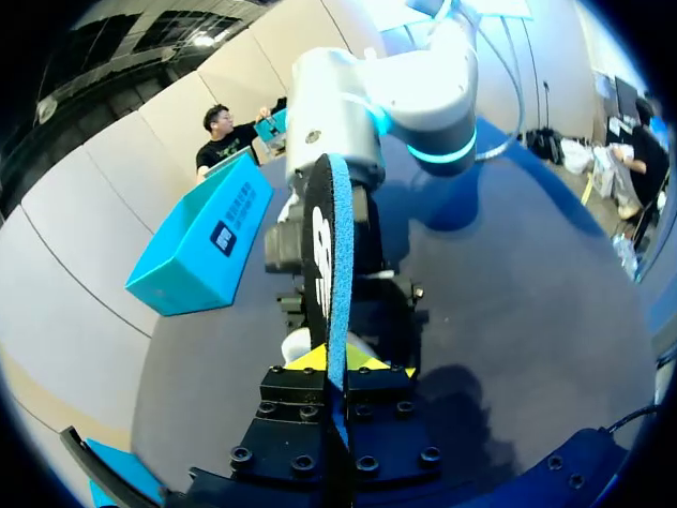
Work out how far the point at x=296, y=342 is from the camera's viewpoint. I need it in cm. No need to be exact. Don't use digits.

thirteen centimetres

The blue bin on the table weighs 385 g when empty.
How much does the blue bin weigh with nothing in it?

385 g

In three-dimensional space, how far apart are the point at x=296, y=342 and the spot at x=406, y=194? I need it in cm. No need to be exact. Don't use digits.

thirty-two centimetres

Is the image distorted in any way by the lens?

Yes, strong fisheye distortion

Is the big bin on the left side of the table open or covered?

Open

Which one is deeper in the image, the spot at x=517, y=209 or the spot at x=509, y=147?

the spot at x=509, y=147

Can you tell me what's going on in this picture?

A wrist-camera view shows a black gripper holding a flat black-and-blue item over a grey table, with a white robot arm, a blue bin and people in the background.

